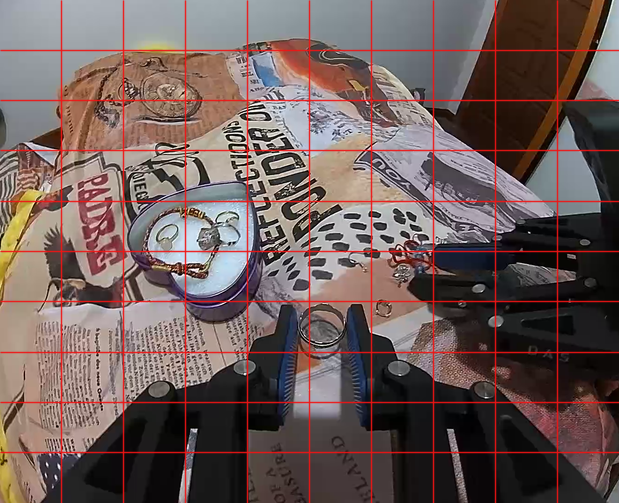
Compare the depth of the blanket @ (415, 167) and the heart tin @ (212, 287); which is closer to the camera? The heart tin
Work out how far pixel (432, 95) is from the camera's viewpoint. 174.4 cm
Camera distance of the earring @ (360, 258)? 17.4 cm
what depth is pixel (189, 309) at 17.4 cm
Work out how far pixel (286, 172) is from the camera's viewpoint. 26.9 cm
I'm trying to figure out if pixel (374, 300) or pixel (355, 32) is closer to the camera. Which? Pixel (374, 300)
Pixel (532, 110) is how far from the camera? 121.1 cm
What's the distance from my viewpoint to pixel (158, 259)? 16.5 cm
